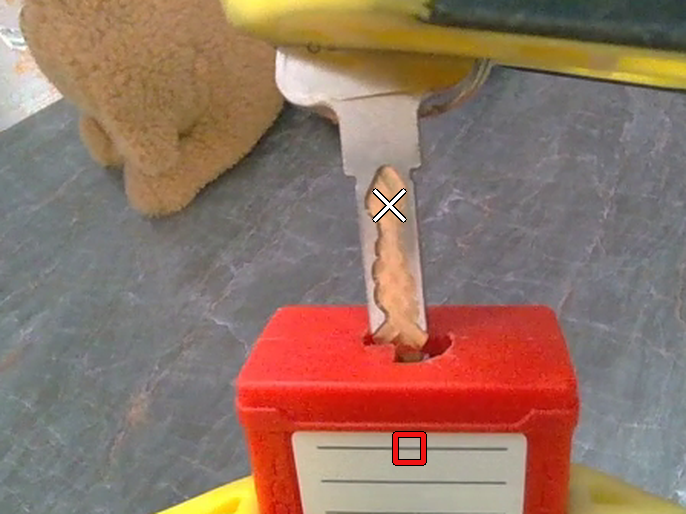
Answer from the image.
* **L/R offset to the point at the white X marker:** 0.4 cm left
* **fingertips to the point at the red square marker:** 2.8 cm
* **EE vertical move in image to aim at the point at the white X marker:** up
